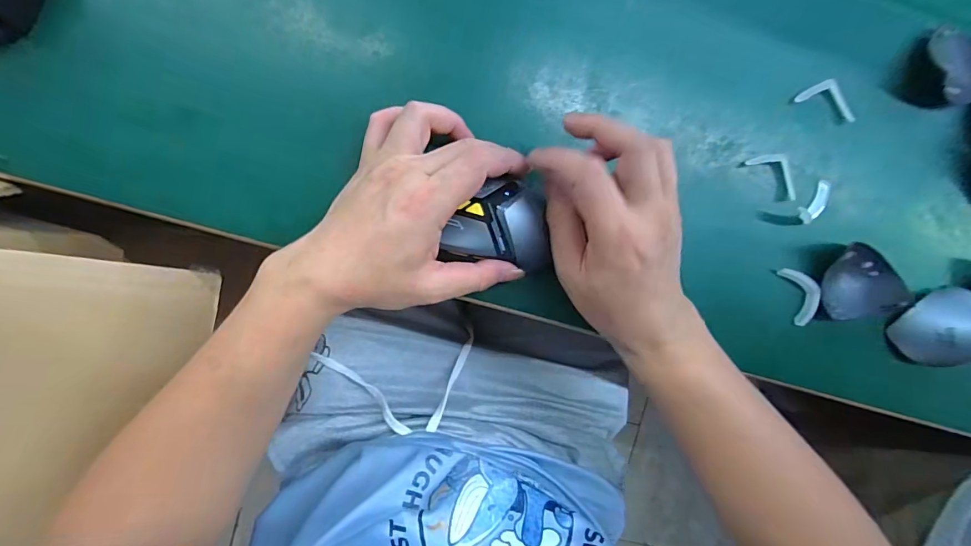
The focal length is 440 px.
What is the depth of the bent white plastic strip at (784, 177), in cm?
33.4
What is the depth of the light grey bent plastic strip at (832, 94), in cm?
33.0
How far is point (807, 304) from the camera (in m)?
0.337
